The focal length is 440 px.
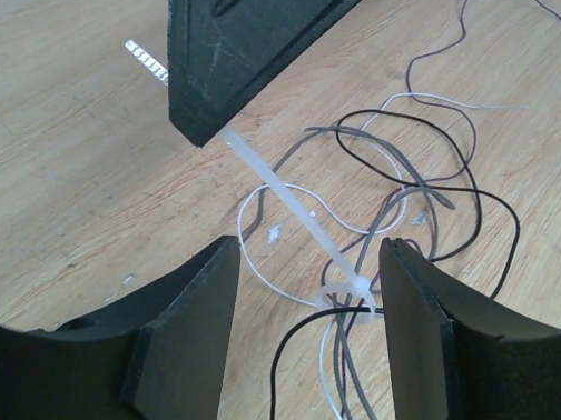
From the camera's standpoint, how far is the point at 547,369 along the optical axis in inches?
1.79

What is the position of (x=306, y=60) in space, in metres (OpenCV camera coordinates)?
(0.027, -0.153, 0.440)

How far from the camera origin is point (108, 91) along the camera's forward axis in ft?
1.328

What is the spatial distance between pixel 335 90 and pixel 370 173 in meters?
0.104

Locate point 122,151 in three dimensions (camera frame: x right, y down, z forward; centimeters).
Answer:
(-13.0, -4.9, 36.7)

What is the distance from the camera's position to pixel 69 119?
38.4cm

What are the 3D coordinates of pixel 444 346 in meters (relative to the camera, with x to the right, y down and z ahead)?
(0.027, 0.023, 0.072)

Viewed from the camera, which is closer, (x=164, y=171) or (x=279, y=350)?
(x=279, y=350)

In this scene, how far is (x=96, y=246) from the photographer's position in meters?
0.319

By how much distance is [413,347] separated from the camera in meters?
0.093

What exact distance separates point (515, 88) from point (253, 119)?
27.2 centimetres

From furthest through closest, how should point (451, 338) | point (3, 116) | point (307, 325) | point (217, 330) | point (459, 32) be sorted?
point (459, 32), point (3, 116), point (307, 325), point (217, 330), point (451, 338)

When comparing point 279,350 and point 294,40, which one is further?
point 279,350

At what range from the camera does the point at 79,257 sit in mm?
314

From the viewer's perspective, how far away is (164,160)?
0.364 metres

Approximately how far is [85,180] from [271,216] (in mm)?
149

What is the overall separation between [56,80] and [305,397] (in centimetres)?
35.4

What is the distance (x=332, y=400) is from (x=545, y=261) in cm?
19.6

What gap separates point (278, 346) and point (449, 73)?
0.327 m

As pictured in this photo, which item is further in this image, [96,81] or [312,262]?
[96,81]

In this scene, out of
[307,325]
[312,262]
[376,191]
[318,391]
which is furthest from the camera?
[376,191]

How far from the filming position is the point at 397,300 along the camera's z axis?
0.109 metres

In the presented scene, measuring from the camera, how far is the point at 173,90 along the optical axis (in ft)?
0.406
